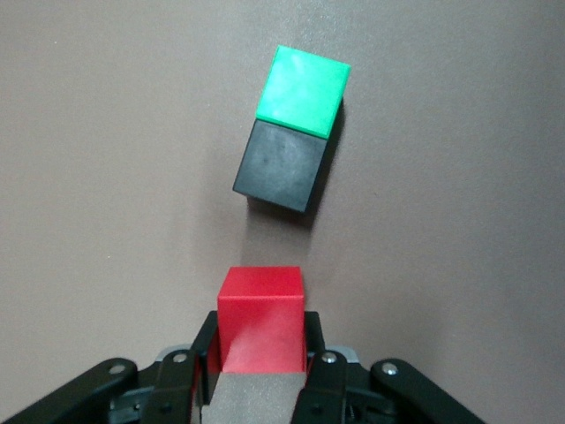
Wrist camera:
Camera-to-black cube at <280, 166> range? Give it in m. 0.163
Camera-to-green cube at <303, 90> range? Give it in m. 0.162
Camera-to-red cube at <261, 309> range? Give it in m. 0.136
